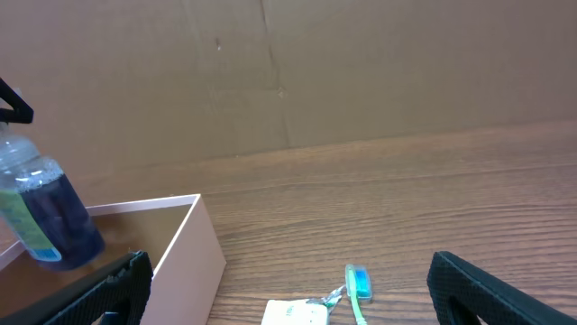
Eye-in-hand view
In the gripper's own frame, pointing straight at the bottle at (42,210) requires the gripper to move down.
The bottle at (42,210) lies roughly 27.4 centimetres from the fingertips.
